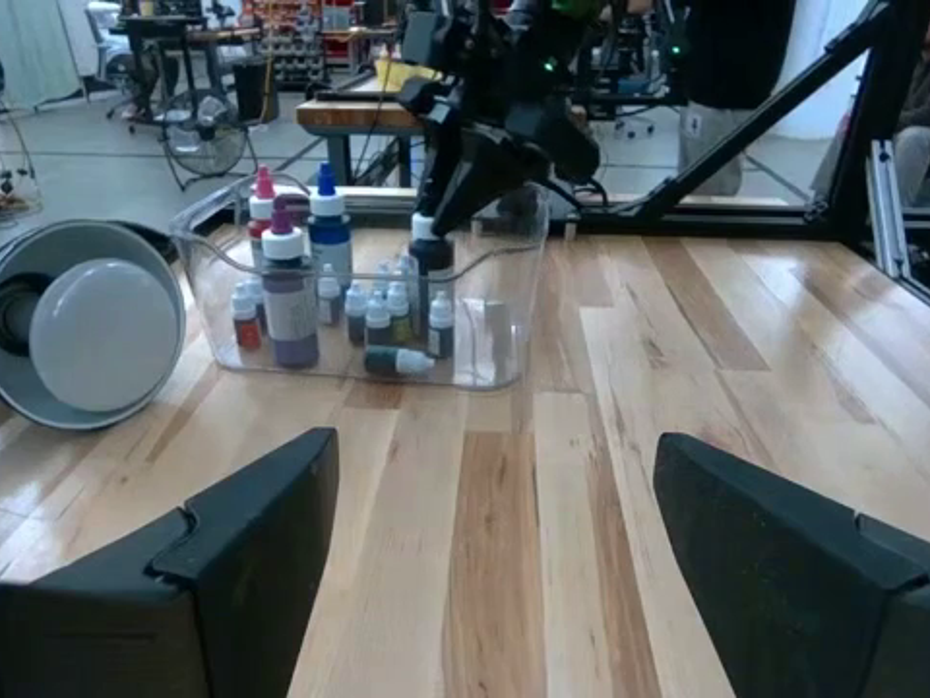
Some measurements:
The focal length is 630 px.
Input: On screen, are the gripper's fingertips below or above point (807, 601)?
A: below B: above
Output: B
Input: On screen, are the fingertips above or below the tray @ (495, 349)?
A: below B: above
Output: A
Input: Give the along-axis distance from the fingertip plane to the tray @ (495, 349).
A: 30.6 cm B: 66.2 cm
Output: A
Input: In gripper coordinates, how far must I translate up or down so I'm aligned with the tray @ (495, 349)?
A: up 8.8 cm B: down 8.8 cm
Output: B
